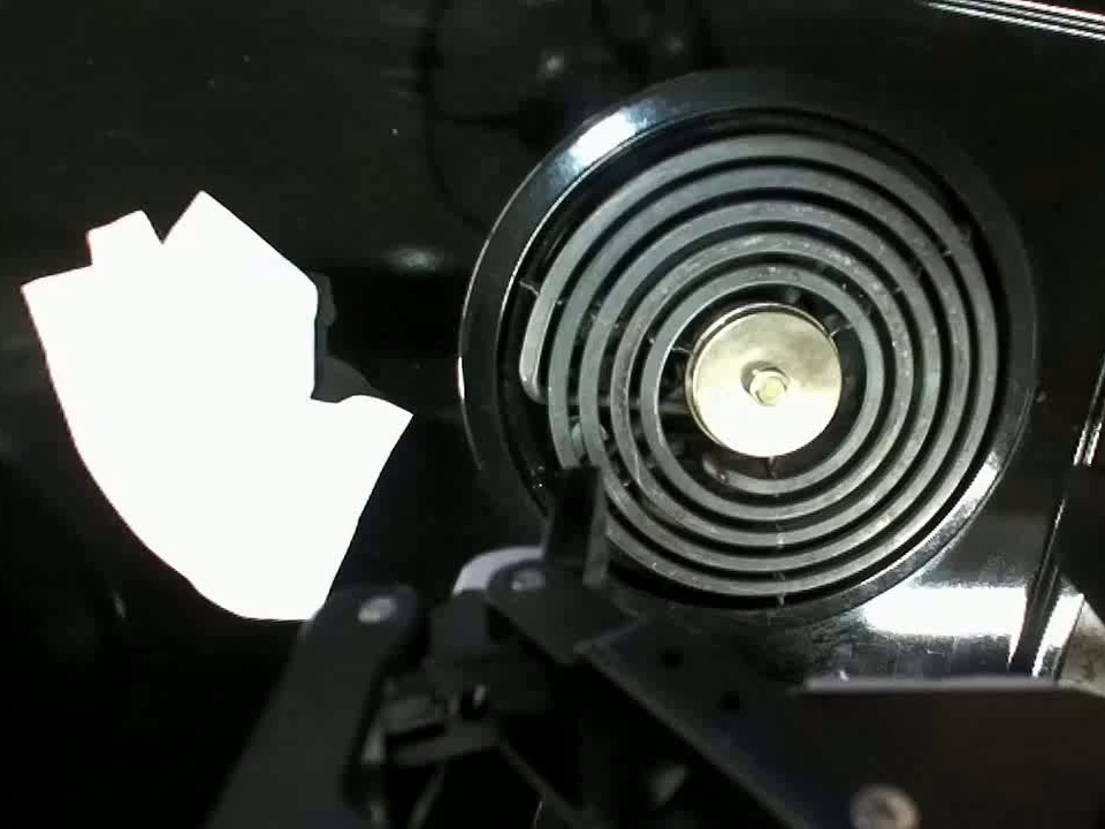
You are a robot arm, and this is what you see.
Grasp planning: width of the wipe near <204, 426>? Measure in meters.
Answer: 0.105 meters
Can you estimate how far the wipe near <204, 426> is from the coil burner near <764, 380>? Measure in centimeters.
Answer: 21.8 centimeters
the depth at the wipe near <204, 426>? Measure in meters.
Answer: 0.328 meters
